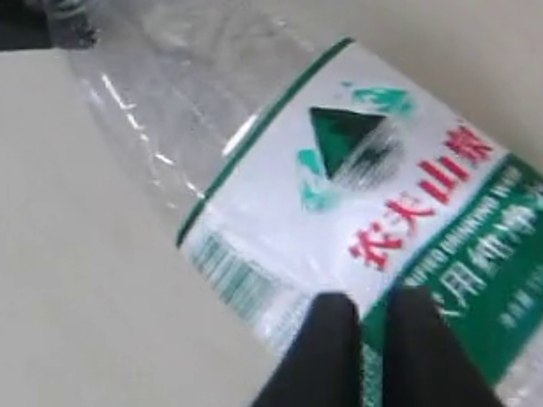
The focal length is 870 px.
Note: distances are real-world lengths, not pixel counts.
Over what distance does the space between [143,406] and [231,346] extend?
1.51 inches

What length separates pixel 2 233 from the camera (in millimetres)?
313

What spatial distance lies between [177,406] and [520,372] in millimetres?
112

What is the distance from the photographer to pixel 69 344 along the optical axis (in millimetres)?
308

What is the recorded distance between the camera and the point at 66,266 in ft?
1.001

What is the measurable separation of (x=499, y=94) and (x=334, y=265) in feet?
0.243

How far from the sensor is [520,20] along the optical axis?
0.236 m

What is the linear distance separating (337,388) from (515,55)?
6.70 inches

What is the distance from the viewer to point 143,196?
0.290 meters

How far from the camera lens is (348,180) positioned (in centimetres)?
21.3

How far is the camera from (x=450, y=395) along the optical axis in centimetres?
8.9

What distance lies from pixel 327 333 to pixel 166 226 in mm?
190

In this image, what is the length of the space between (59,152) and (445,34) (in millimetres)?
136

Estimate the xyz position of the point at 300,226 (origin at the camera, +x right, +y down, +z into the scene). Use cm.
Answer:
(0.7, 0.6, 21.7)

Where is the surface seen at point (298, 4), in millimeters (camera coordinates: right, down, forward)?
(8, -61, 261)

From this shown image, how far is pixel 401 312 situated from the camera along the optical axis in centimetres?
10.9

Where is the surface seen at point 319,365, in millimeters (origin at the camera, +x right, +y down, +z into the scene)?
(5, 17, 95)

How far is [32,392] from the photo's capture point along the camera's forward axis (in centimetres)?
31.6
